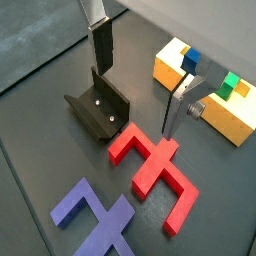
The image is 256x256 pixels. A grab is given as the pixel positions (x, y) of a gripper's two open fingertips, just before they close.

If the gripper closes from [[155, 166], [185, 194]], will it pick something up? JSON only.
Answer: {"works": false, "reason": "too_narrow"}

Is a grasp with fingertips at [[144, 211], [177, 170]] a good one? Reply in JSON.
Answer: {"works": true}

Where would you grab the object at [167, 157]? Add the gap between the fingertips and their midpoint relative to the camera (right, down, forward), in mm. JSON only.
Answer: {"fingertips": [[134, 163], [161, 194]], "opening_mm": 65, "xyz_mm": [43, 72, 295]}

